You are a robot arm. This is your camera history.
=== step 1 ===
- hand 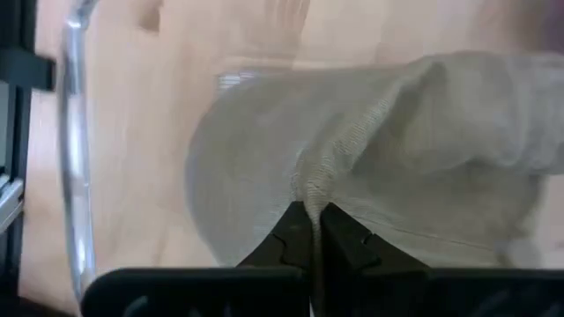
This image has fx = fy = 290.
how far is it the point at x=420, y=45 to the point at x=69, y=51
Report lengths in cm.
Approximately 23.6cm.
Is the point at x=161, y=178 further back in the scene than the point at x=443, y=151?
Yes.
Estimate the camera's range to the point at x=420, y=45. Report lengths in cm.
Approximately 16.7cm.
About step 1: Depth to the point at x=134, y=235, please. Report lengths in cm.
Approximately 23.1cm.
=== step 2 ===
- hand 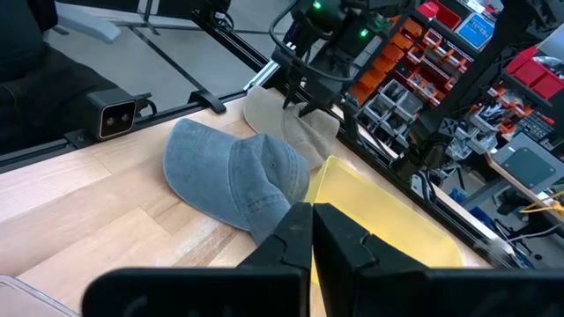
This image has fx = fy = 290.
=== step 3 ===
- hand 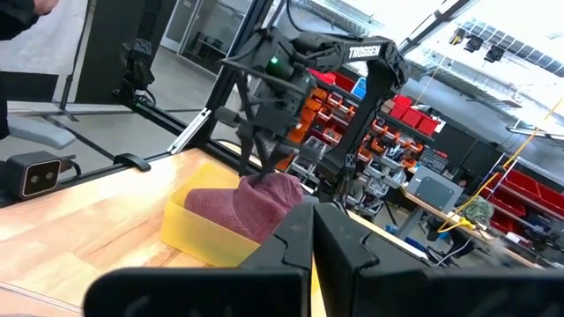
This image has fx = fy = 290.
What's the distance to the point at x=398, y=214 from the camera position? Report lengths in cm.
Approximately 327.1cm.
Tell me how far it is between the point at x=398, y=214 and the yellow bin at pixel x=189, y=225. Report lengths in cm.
Approximately 328.5cm.
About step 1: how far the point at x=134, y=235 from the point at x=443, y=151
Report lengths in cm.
Approximately 22.9cm.
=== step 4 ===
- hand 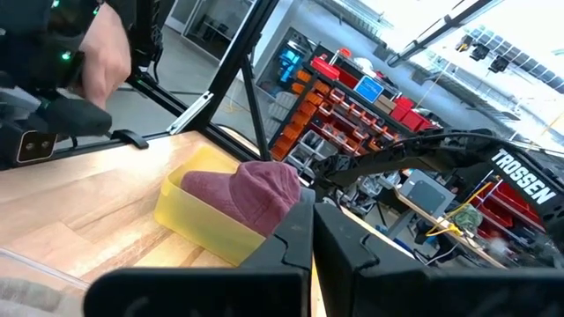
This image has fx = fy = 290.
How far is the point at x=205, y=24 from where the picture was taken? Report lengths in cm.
Approximately 441.7cm.
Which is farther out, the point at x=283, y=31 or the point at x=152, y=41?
The point at x=283, y=31.
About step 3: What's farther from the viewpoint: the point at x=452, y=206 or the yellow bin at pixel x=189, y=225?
The point at x=452, y=206.
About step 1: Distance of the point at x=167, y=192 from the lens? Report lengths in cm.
Approximately 21.7cm.
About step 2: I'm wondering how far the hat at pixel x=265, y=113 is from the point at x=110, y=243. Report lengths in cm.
Approximately 32.7cm.
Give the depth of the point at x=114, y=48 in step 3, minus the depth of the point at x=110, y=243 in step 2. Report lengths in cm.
195.7cm.
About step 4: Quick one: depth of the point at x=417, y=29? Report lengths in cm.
Approximately 334.6cm.
